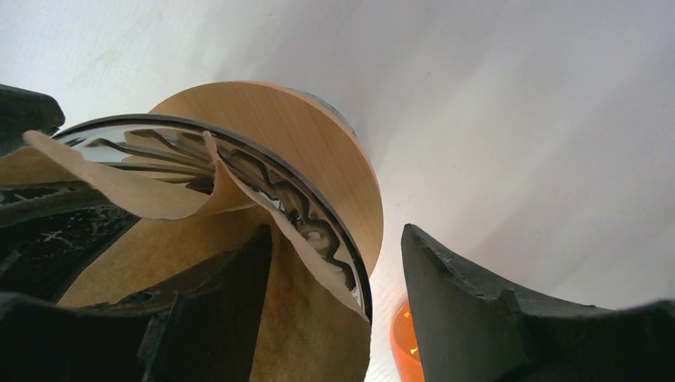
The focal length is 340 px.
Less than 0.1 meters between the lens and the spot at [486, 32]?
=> Nope
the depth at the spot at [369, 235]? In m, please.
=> That's 0.143 meters.
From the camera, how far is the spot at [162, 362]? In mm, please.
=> Roughly 57 millimeters.
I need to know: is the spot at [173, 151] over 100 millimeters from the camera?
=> Nope
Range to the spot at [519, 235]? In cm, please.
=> It's 25.4 centimeters away.
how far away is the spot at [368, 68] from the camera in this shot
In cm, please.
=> The camera is 22.4 centimeters from the spot at [368, 68].
